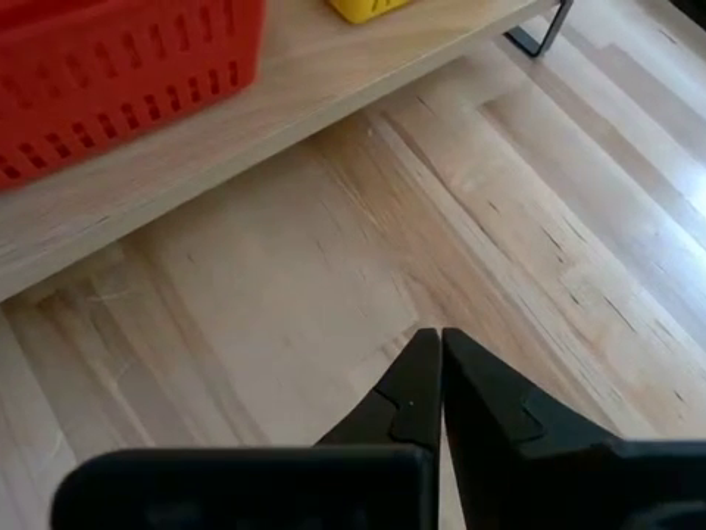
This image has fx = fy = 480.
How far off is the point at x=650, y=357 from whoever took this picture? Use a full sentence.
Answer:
The camera sees the point at x=650, y=357 at a depth of 19.2 cm.
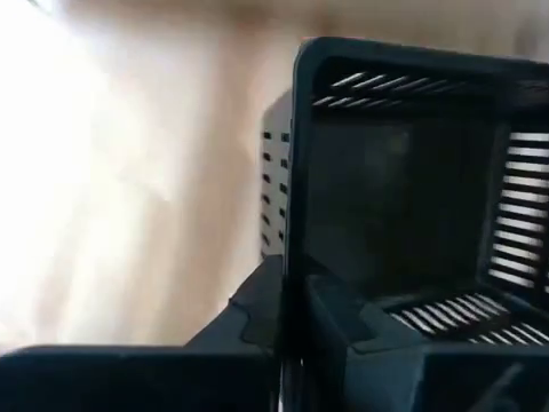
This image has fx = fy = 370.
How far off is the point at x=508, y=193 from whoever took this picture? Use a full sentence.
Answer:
The camera sees the point at x=508, y=193 at a depth of 26.1 cm.
